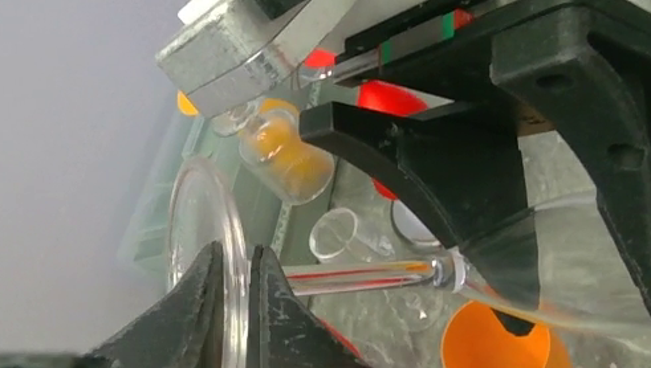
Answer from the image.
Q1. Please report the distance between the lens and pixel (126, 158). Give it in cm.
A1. Looks like 83.8 cm.

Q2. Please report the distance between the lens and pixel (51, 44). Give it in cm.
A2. Looks like 77.2 cm.

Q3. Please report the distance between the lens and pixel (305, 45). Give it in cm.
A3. Looks like 13.5 cm.

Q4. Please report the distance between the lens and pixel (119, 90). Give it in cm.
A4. Looks like 85.2 cm.

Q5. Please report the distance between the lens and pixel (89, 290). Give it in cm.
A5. Looks like 74.9 cm.

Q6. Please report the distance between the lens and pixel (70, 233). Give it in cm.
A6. Looks like 74.3 cm.

